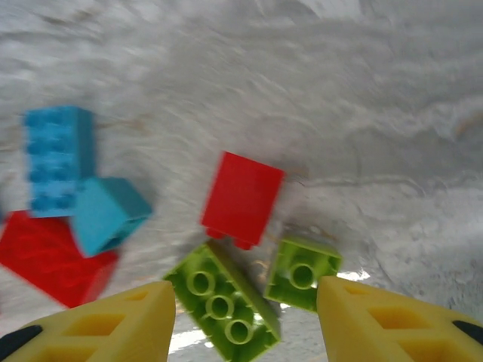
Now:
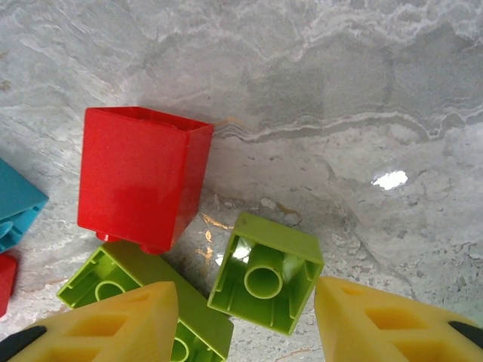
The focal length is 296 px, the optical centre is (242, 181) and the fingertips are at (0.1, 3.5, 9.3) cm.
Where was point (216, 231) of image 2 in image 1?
[275, 246]
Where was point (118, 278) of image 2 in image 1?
[209, 269]
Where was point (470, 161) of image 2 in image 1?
[452, 213]
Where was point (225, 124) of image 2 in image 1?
[292, 173]
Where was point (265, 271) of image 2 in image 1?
[304, 268]
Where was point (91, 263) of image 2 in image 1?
[192, 256]
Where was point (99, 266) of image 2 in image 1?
[196, 259]
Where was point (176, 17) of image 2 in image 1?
[269, 106]
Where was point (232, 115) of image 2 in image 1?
[297, 167]
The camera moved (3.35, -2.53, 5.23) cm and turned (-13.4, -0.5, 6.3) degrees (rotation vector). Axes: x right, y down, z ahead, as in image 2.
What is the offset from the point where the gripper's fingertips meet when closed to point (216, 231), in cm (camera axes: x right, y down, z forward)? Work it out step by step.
Same point in image 1: (275, 246)
Lens distortion: small
Corrected for the turn = (275, 246) rotated by (13.4, 0.5, -6.3) degrees = (280, 172)
Shift in x = 280 - 216 = 64 px
Pixels from centre = 280 - 242 = 38 px
Depth = (focal length * move right - pixels from centre * move ahead) / shift = (296 * 3.35 - 38 * 5.23) / 64 = (991.6 - 198.74) / 64 = 792.86 / 64 = 12.4 cm
Right of the camera = (x - centre x) * depth / focal length = (216 - 242) * 12.4 / 296 = -1.1 cm
Down from the camera = (y - centre y) * depth / focal length = (231 - 181) * 12.4 / 296 = 2.1 cm
Offset = (right, down, depth) - fingertips = (-1.1, 2.1, 12.4) - (0.1, 3.5, 9.3) = (-1.2, -1.4, 3.1) cm
Between the fingers? no
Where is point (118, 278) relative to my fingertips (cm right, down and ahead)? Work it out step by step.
Same point in image 1: (209, 269)
Lens distortion: small
Corrected for the turn = (209, 269) rotated by (13.4, 0.5, -6.3) degrees = (219, 200)
Shift in x = 219 - 118 = 101 px
Pixels from centre = 219 - 242 = -23 px
Depth = (focal length * move right - pixels from centre * move ahead) / shift = (296 * 3.35 - (-23) * 5.23) / 101 = (991.6 - (-120.29)) / 101 = 1111.89 / 101 = 11.0 cm
Right of the camera = (x - centre x) * depth / focal length = (118 - 242) * 11.0 / 296 = -4.6 cm
Down from the camera = (y - centre y) * depth / focal length = (278 - 181) * 11.0 / 296 = 3.6 cm
Offset = (right, down, depth) - fingertips = (-4.6, 3.6, 11.0) - (0.1, 3.5, 9.3) = (-4.7, 0.1, 1.7) cm
Between the fingers? maybe
